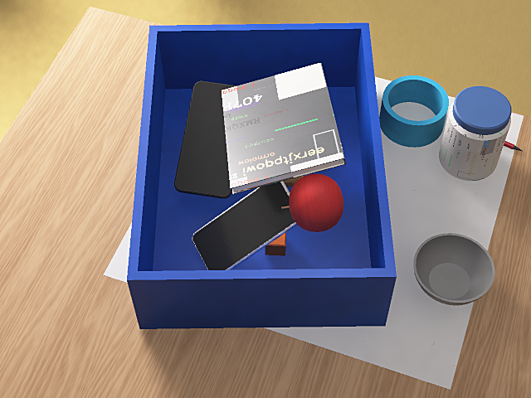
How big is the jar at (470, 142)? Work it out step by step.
True span ~ 12.8 cm
Edges: (459, 178), (489, 88)
Span in the image = sqrt((489 - 459)**2 + (178 - 88)**2) = 95 px
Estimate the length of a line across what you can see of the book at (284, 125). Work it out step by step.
True span ~ 13.6 cm
Edges: (227, 141), (332, 113)
Span in the image = sqrt((332 - 227)**2 + (141 - 113)**2) = 109 px
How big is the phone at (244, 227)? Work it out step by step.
True span ~ 13.6 cm
Edges: (201, 258), (288, 198)
Span in the image = sqrt((288 - 201)**2 + (258 - 198)**2) = 106 px
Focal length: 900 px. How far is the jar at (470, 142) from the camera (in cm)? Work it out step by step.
Depth = focal length * true span / span in the image = 900 * 12.8 / 95 = 121.3 cm
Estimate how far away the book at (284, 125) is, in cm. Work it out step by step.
Depth = focal length * true span / span in the image = 900 * 13.6 / 109 = 112.3 cm
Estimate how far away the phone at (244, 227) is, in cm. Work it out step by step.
Depth = focal length * true span / span in the image = 900 * 13.6 / 106 = 115.5 cm
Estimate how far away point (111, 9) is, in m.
2.750
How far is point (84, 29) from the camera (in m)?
1.392
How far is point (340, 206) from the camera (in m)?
1.050
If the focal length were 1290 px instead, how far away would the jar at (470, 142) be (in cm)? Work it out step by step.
Depth = focal length * true span / span in the image = 1290 * 12.8 / 95 = 173.8 cm
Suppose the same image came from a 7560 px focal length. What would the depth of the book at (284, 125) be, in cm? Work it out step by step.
Depth = focal length * true span / span in the image = 7560 * 13.6 / 109 = 943.3 cm
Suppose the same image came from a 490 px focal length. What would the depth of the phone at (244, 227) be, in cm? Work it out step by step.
Depth = focal length * true span / span in the image = 490 * 13.6 / 106 = 62.9 cm
